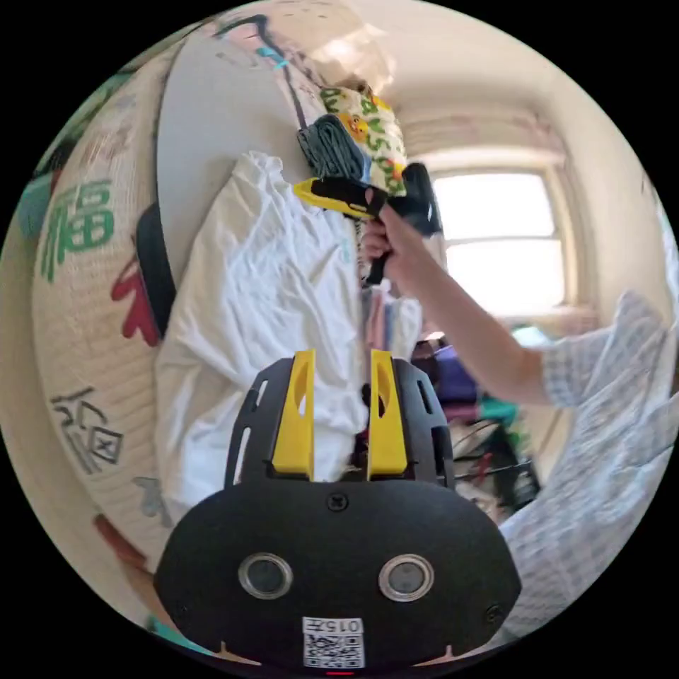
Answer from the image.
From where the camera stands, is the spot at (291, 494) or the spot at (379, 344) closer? The spot at (291, 494).
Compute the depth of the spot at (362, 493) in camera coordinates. Approximately 0.048 m.
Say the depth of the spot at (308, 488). Approximately 0.049 m.
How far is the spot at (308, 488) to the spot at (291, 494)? Approximately 0.006 m.
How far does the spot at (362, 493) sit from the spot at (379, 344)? Approximately 0.784 m.
